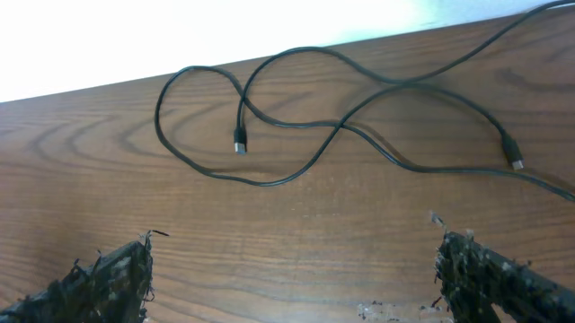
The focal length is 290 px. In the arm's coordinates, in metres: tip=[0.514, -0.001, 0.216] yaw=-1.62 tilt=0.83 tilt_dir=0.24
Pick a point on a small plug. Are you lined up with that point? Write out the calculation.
Small plug: pixel (514, 156)
Spot straight below the gripper: (350, 269)
Offset right in the picture ≈ 0.158 m
Offset up in the picture ≈ 0.100 m
Picture right, in the arm's axes = (cos(yaw), sin(yaw)) = (cos(-1.62), sin(-1.62)) = (-0.049, -0.999)
Picture up, in the arm's axes = (-sin(yaw), cos(yaw)) = (0.999, -0.049)
Move = offset right × picture right + offset up × picture up = 0.158 × (-0.049, -0.999) + 0.100 × (0.999, -0.049) = (0.092, -0.163) m
Goal = tip + move = (0.514, -0.001) + (0.092, -0.163) = (0.606, -0.164) m
Distance to move = √(0.092² + (-0.163)²) = 0.187 m
Lined up (within 0.02 m)? 0.187 ≥ 0.02, so no
